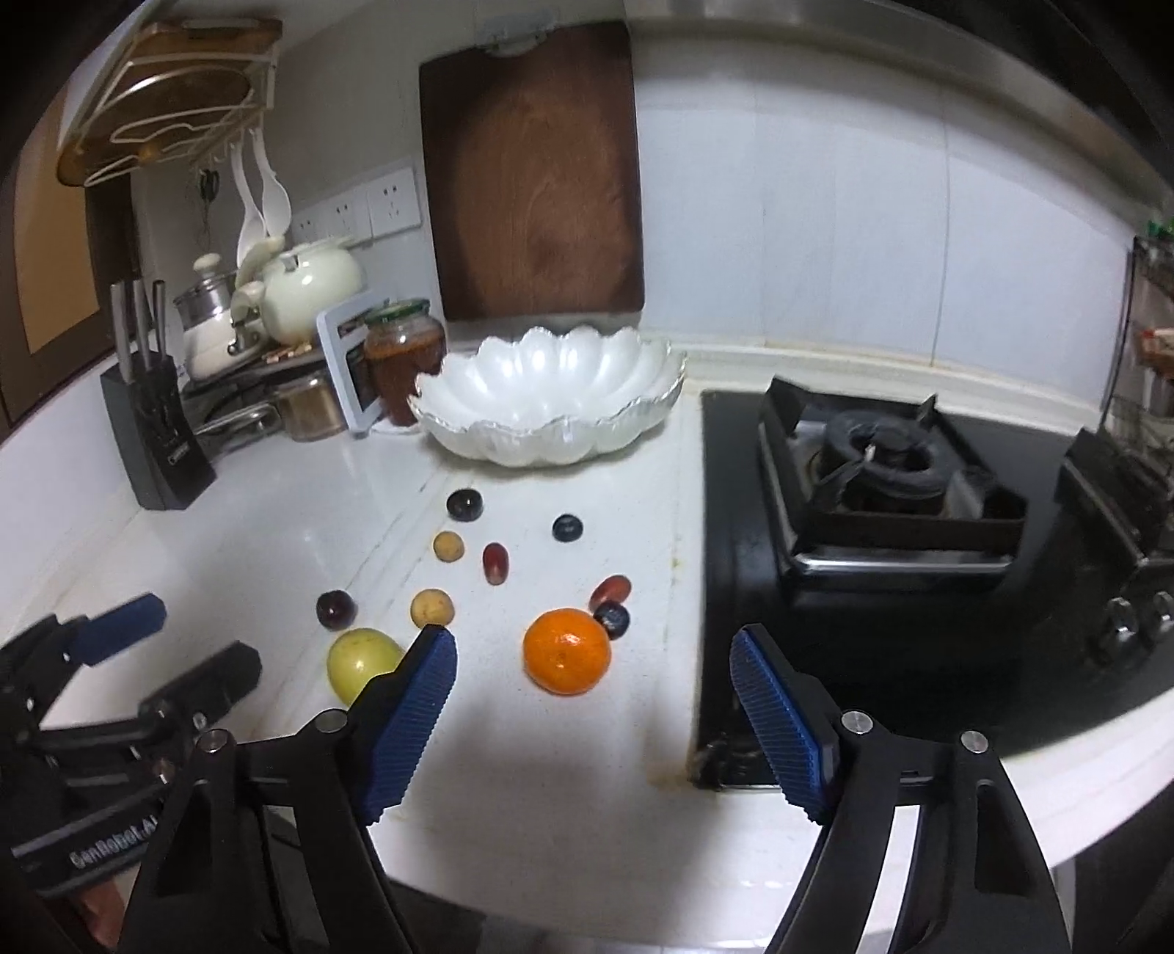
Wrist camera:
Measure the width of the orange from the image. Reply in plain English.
About 1.7 inches, judging by the image.
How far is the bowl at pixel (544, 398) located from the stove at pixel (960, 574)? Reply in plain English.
About 18.0 inches.
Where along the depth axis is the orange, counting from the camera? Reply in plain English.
The camera is 8.3 inches from the orange.
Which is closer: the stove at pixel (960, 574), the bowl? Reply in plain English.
The stove is closer to the camera.
